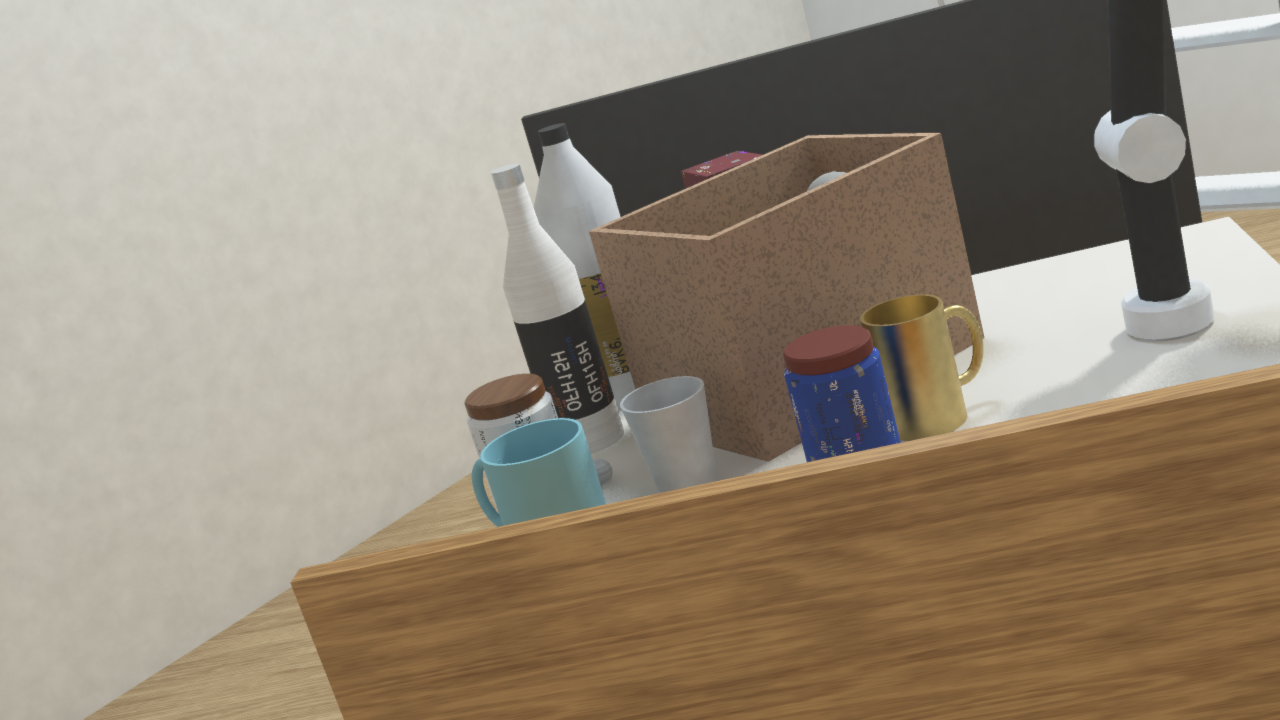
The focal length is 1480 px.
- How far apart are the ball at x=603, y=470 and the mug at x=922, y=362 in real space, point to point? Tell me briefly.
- approx 1.1 feet
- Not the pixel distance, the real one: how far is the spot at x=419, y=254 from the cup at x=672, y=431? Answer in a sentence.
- The distance is about 9.5 feet.
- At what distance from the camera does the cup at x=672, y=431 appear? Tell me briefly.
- Around 4.3 feet.
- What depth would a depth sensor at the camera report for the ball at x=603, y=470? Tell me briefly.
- Close to 4.7 feet.
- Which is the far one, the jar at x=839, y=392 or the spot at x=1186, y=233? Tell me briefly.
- Looks like the spot at x=1186, y=233.
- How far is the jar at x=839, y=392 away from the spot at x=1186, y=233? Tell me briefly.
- approx 2.1 feet
